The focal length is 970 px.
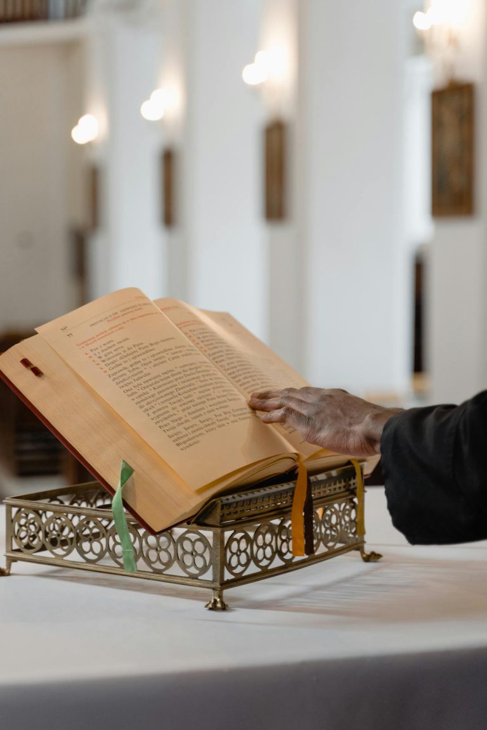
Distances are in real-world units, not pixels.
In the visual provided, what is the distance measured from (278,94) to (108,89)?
5.01m

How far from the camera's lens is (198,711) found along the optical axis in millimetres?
1010

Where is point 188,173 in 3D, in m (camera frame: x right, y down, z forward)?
(-0.54, -1.90, 9.56)

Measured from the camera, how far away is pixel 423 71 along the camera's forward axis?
12648 mm

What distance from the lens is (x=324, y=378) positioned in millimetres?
7730

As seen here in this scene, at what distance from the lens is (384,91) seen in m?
7.46

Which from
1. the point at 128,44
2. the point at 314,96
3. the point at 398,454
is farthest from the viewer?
the point at 128,44

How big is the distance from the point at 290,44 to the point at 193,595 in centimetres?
663

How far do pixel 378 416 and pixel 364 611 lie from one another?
10.1 inches

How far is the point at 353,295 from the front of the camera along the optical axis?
7652mm

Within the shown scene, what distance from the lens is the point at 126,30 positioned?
11836mm

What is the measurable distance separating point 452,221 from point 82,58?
8838mm

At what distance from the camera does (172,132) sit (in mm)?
10062

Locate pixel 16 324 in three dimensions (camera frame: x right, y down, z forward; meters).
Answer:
(-3.20, -0.57, 13.65)

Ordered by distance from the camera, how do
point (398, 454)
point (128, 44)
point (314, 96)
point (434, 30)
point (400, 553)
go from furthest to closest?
1. point (128, 44)
2. point (314, 96)
3. point (434, 30)
4. point (400, 553)
5. point (398, 454)

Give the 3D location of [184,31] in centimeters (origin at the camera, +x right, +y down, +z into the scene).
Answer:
(-58, -328, 948)

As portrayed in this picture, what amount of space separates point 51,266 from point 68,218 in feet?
2.41

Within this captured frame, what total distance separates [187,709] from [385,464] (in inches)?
15.5

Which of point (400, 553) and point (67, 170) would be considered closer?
point (400, 553)

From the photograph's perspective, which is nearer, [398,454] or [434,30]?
[398,454]

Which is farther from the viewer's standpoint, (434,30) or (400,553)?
(434,30)

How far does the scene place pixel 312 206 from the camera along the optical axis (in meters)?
7.42

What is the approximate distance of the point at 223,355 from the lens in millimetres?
1536
